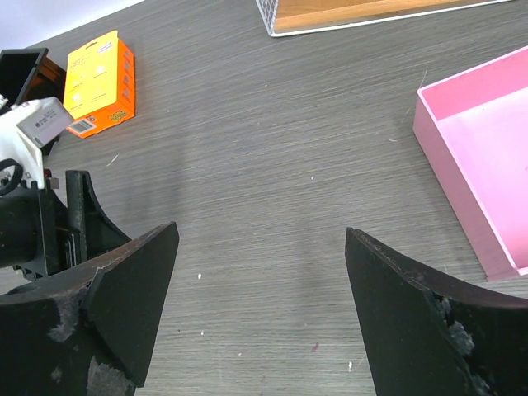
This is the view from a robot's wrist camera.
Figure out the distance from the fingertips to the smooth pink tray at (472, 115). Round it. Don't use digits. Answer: twenty-nine centimetres
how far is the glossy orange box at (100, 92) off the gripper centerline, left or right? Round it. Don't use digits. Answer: left twenty-four centimetres
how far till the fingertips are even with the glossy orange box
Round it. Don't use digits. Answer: thirty-four centimetres
